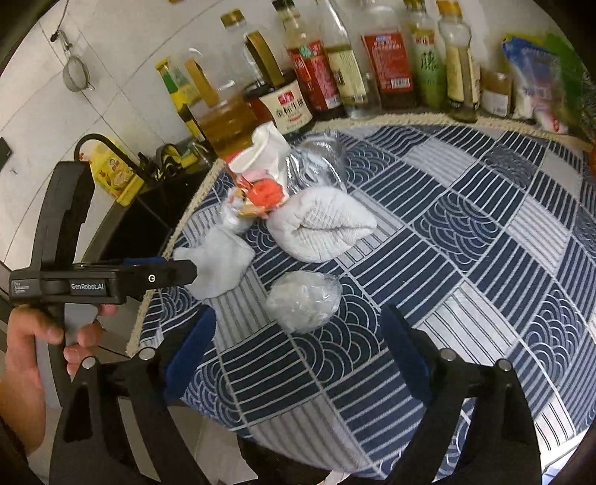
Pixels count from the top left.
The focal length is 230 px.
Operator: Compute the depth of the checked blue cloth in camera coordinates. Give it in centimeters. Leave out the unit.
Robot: 15.5
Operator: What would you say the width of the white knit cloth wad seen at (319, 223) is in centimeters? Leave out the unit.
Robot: 7.6
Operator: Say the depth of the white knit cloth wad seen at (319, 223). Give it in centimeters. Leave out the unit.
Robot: 19.3
